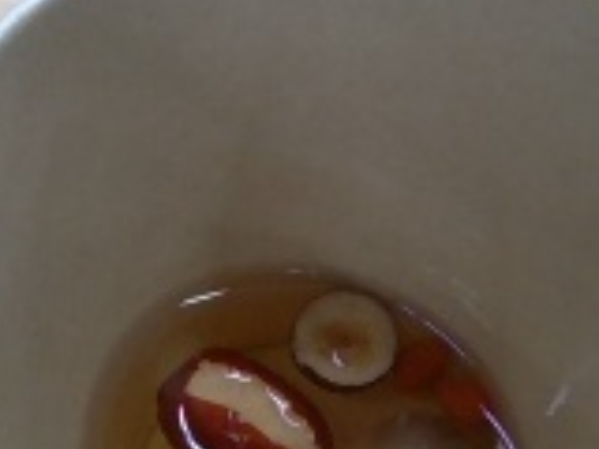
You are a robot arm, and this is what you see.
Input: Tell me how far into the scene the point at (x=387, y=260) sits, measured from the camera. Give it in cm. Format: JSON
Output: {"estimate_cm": 13.5}
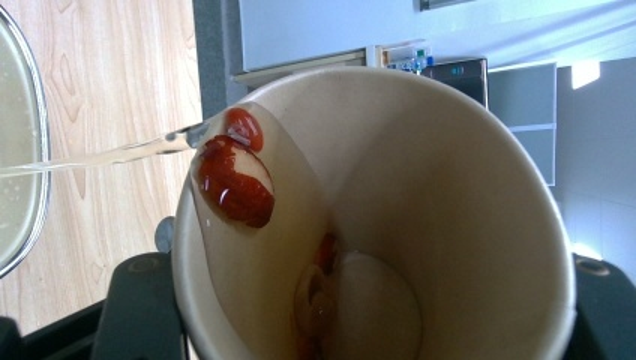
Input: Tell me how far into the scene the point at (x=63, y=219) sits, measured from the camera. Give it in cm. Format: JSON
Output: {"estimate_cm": 29.0}
